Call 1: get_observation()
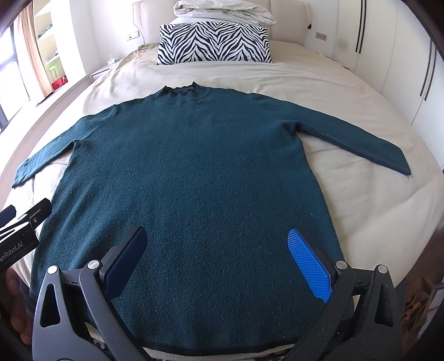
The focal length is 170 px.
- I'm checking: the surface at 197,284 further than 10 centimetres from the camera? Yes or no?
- yes
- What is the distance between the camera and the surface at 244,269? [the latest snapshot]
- ~15.5 centimetres
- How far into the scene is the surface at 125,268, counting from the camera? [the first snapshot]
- ~7.6 centimetres
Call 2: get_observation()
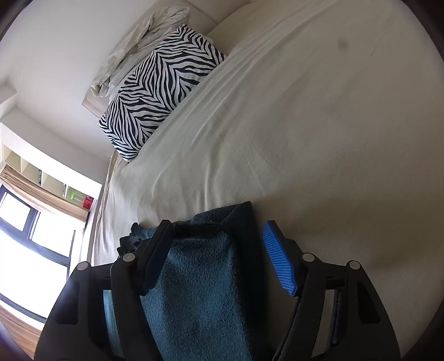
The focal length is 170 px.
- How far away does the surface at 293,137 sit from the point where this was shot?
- ~15.5 centimetres
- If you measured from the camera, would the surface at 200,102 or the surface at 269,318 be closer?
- the surface at 269,318
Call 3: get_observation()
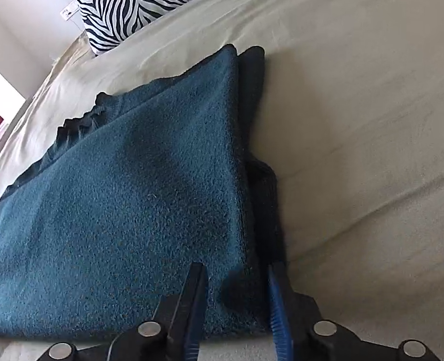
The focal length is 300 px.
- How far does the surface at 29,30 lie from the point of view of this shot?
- ~171.2 centimetres
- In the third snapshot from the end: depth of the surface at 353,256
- ~15.3 centimetres
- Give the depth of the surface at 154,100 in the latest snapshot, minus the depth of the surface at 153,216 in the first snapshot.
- 9.4 centimetres
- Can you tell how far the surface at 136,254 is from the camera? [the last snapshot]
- ~18.5 centimetres
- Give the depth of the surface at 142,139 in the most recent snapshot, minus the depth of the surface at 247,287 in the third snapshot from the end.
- 11.1 centimetres
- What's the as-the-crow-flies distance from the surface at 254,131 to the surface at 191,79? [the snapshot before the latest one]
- ~40.3 centimetres
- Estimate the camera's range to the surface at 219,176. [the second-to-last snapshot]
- ~21.0 centimetres
